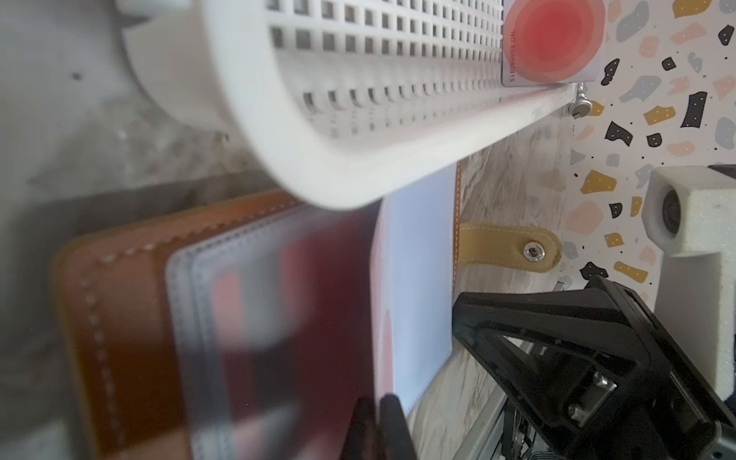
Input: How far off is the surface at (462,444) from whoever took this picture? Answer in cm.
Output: 26.3
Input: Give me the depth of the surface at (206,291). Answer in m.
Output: 0.074
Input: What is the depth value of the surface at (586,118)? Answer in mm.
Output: 656
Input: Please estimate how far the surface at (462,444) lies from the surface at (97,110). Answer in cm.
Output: 27.5
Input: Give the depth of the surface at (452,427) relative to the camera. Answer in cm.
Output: 23.7
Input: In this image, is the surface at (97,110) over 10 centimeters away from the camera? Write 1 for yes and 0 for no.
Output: 0
